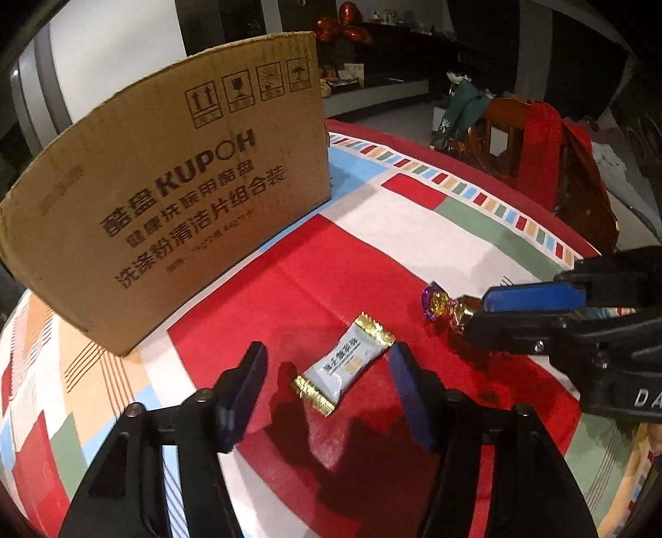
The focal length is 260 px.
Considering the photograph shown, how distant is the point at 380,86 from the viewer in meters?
2.015

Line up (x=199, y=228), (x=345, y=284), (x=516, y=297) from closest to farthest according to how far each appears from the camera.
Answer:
(x=516, y=297) < (x=199, y=228) < (x=345, y=284)

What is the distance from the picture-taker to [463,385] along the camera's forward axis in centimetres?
12.3

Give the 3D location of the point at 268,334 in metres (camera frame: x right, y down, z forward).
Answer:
(-0.038, 0.033, 0.156)

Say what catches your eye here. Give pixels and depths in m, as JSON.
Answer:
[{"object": "colourful patchwork tablecloth", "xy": [413, 223], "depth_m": 0.203}]

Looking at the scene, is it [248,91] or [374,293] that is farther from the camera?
[374,293]

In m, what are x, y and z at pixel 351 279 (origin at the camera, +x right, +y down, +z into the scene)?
(0.016, -0.001, 0.175)

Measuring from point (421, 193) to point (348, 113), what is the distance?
2493 mm

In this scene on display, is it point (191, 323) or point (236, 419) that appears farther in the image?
point (191, 323)

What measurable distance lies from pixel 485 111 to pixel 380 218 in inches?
16.09

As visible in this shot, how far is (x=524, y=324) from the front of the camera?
0.079 metres

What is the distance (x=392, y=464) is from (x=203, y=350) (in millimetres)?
135

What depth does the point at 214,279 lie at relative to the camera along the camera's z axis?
7.23 inches

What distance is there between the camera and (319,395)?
4.92 inches

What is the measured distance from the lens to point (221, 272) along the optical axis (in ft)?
0.605

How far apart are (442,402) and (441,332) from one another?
0.080 m

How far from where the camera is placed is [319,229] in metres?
0.208

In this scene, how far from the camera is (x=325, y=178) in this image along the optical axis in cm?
20.5
